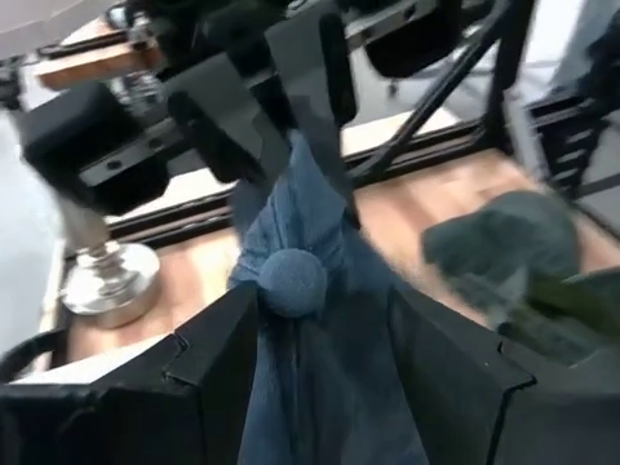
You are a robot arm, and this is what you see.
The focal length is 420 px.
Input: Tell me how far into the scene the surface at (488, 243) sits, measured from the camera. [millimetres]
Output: 524 millimetres
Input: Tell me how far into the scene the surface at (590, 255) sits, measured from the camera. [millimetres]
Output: 559 millimetres
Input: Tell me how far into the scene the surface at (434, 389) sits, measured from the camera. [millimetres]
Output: 81 millimetres
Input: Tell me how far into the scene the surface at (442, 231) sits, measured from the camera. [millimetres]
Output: 526 millimetres
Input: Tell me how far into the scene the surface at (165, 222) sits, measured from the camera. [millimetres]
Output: 685 millimetres
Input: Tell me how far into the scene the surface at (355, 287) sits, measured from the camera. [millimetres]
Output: 118 millimetres
